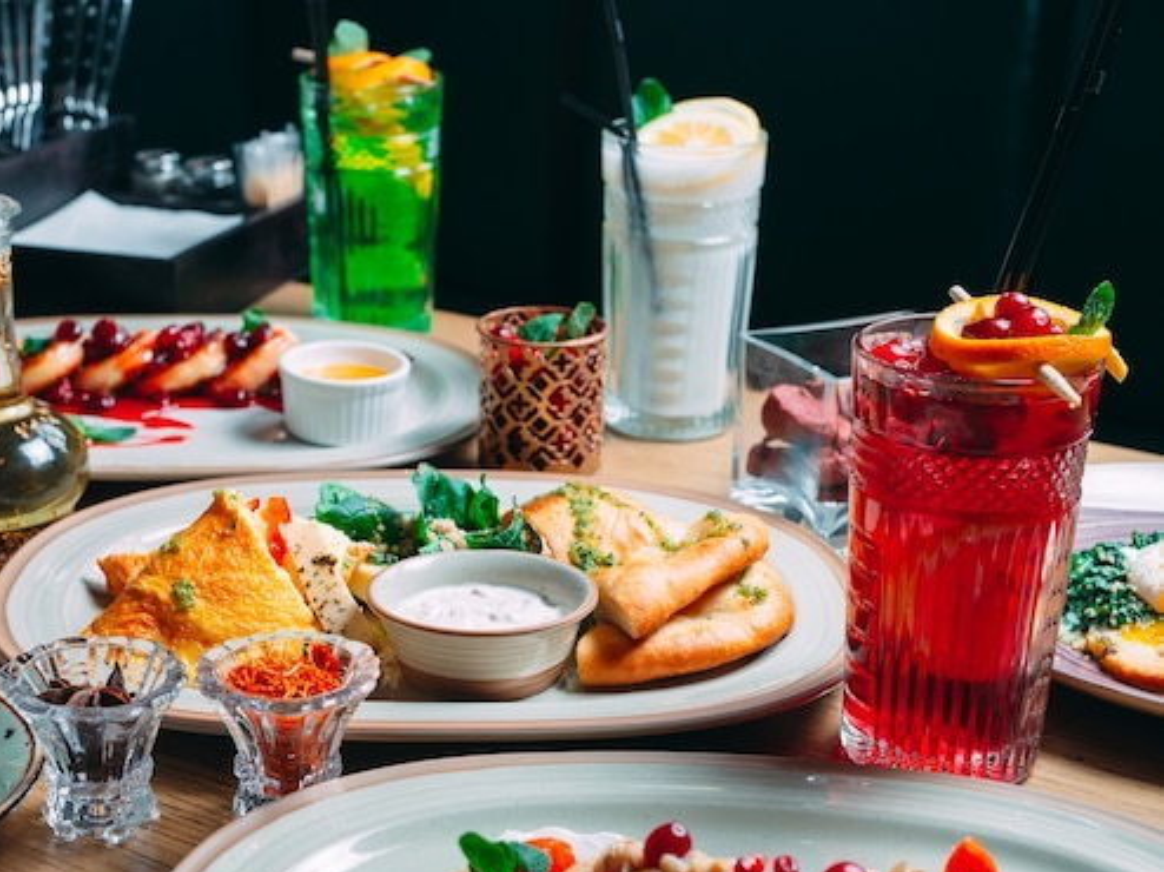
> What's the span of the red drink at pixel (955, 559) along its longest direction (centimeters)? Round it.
16 cm or so.
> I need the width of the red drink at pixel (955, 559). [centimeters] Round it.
Just about 7 cm.
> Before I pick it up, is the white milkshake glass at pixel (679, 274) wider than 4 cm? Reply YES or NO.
YES
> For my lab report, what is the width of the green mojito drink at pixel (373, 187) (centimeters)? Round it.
Somewhere near 7 cm.
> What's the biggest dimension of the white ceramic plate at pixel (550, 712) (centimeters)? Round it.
I make the white ceramic plate at pixel (550, 712) about 32 cm.
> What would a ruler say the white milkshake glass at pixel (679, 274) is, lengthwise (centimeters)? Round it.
Roughly 17 cm.
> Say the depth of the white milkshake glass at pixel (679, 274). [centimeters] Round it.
127 cm or so.
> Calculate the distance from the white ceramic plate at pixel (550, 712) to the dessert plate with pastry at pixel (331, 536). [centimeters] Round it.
Roughly 14 cm.
